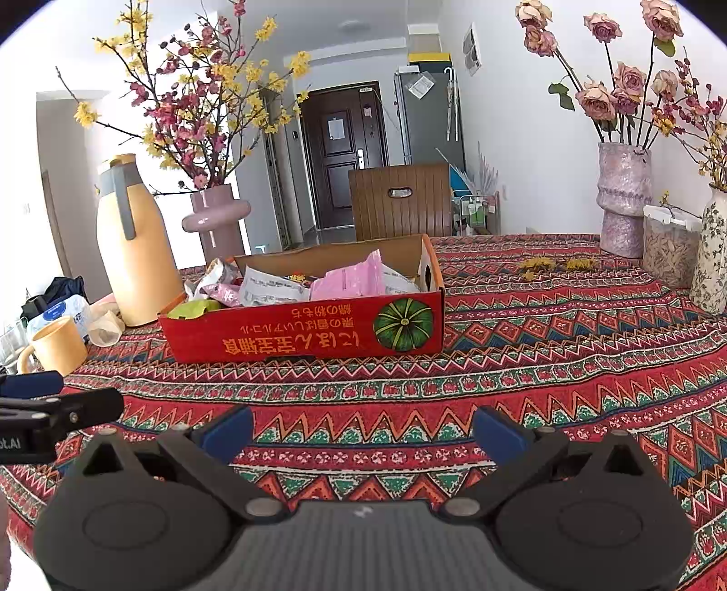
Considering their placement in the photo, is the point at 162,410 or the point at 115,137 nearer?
the point at 162,410

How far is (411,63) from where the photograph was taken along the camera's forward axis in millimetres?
2429

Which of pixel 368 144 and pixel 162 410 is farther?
pixel 368 144

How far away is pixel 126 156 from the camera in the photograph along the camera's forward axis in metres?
0.419

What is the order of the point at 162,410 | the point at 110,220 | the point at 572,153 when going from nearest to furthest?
the point at 162,410 < the point at 110,220 < the point at 572,153

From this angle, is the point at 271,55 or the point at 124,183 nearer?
the point at 124,183

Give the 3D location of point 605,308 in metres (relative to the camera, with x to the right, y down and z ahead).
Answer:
(0.323, -0.027, 0.369)

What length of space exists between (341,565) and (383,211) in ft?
4.248

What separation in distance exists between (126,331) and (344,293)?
45.0 cm

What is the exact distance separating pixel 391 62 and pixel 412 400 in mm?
4747

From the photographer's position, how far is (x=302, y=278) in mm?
482

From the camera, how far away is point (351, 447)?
239 millimetres

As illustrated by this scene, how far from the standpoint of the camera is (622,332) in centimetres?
31.2

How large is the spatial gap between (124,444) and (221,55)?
758 mm

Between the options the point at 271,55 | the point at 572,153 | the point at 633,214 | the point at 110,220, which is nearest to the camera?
the point at 110,220

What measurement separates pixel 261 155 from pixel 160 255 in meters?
3.148

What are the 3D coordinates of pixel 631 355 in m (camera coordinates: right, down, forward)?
(0.280, 0.029, 0.271)

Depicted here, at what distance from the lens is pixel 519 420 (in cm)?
23.6

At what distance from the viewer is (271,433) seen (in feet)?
0.856

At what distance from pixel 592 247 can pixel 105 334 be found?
0.979m

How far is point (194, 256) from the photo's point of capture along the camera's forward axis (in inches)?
105.06

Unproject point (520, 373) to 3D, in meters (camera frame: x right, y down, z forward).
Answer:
(0.144, 0.041, 0.286)

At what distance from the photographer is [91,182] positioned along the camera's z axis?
2519 millimetres
